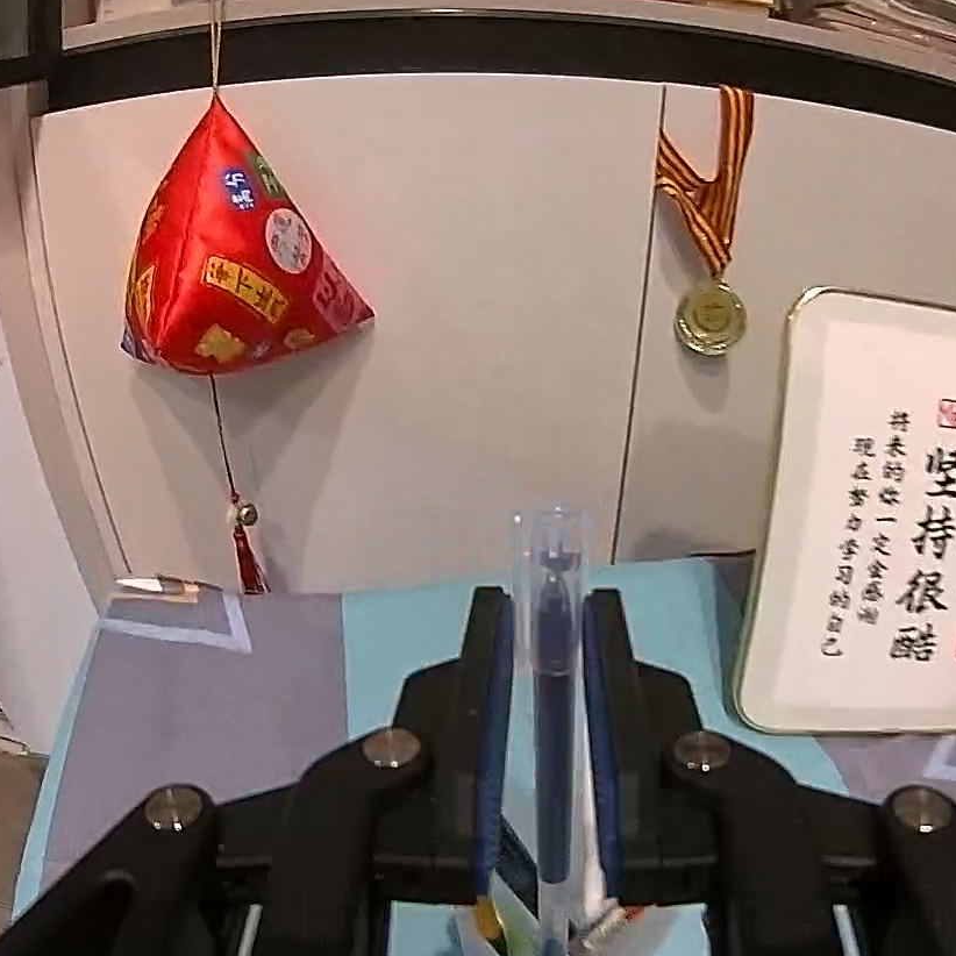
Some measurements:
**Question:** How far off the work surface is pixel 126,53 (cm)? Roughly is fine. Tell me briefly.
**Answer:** Its height is 34 cm.

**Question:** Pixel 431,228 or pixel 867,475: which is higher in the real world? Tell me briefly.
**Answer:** It's pixel 431,228.

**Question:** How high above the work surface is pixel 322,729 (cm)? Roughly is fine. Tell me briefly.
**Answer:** It's 0 cm up.

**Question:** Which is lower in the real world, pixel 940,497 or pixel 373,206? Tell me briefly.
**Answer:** It's pixel 940,497.

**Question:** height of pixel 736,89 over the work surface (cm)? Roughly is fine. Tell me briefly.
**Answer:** Its height is 31 cm.

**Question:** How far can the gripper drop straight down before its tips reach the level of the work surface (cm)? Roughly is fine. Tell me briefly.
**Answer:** The drop is 22 cm.

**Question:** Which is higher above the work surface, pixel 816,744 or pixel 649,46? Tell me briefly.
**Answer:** Pixel 649,46 is higher.

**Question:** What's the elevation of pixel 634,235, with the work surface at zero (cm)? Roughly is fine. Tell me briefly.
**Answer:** Its height is 18 cm.

